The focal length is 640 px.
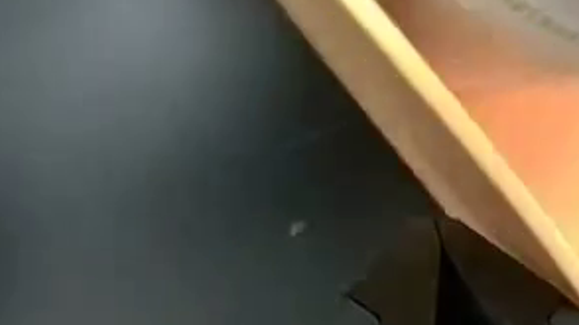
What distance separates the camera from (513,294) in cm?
7.3

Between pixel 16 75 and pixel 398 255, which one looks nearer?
pixel 398 255

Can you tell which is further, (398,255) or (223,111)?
(223,111)

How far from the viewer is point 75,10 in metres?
0.191

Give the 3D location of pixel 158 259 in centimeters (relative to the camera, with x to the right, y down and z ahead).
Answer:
(-3.8, 2.8, 19.7)

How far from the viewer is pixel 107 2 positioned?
19.1cm

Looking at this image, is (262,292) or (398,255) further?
(262,292)

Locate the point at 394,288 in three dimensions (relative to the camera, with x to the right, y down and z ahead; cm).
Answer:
(1.3, 1.5, 7.5)

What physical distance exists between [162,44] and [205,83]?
17 millimetres

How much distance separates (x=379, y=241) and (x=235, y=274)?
45 mm

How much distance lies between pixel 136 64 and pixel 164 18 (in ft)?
0.051

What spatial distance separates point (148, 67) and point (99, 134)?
2.4cm

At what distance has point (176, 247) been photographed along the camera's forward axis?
197mm

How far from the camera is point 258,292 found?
0.654 feet

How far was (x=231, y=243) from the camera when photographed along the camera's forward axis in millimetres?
198

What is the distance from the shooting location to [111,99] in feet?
0.634

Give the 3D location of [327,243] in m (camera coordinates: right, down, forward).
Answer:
(0.012, 0.025, 0.199)

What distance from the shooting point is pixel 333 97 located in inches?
7.62

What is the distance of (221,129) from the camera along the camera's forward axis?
195mm

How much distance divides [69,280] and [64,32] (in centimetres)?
7.2

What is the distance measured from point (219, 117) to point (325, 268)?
0.186 feet
